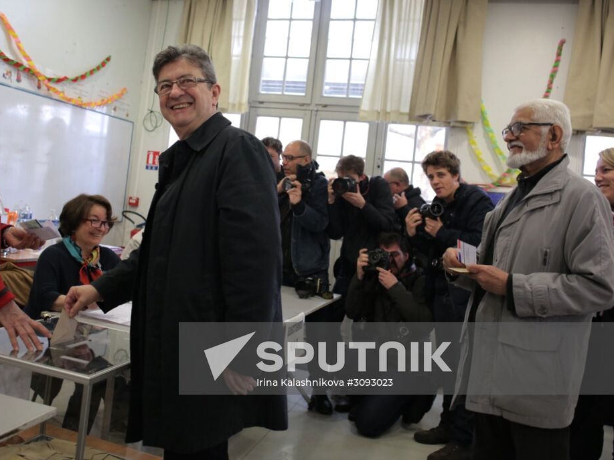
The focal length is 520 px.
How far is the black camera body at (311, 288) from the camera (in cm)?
290.4
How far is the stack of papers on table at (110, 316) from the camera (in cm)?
190.8
